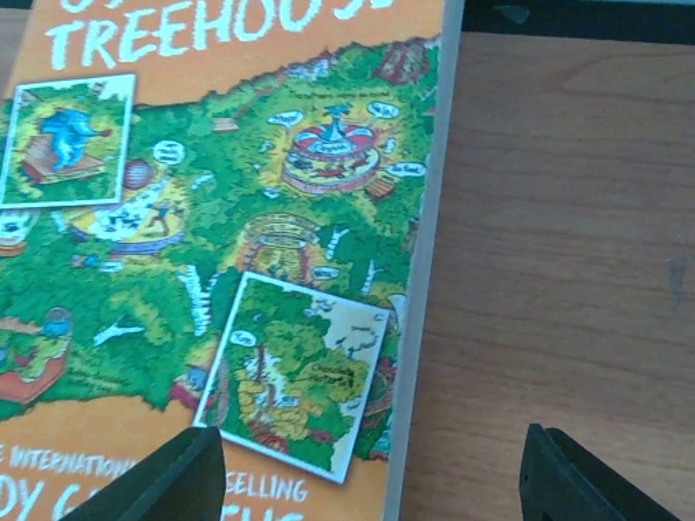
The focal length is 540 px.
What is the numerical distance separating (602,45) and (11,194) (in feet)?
0.574

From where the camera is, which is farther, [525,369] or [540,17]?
[540,17]

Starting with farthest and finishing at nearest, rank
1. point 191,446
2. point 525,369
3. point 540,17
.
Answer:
point 540,17, point 525,369, point 191,446

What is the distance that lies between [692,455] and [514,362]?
48 mm

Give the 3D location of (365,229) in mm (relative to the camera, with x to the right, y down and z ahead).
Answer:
(4, -7, 121)

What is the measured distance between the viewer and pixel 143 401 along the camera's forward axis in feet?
0.413

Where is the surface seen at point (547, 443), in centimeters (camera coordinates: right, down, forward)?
(3.1, 2.9, 8.2)

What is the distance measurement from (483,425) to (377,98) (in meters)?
0.087

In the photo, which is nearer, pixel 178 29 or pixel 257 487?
pixel 257 487

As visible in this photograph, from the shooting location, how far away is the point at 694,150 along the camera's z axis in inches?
5.73

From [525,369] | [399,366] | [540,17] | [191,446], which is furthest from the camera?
[540,17]

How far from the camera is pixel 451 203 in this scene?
155mm

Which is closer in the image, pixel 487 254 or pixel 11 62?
pixel 487 254

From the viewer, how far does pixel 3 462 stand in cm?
13.0

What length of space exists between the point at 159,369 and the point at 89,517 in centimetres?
6.5

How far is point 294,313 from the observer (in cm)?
12.1

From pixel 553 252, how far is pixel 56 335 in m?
0.131

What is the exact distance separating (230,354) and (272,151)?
0.163ft

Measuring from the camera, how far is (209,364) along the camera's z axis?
12.4cm

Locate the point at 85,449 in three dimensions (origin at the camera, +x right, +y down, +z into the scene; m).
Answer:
(-0.061, 0.044, 0.127)

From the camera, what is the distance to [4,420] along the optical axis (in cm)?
13.3

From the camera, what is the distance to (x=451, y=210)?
0.508 feet

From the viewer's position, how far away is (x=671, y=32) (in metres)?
0.157
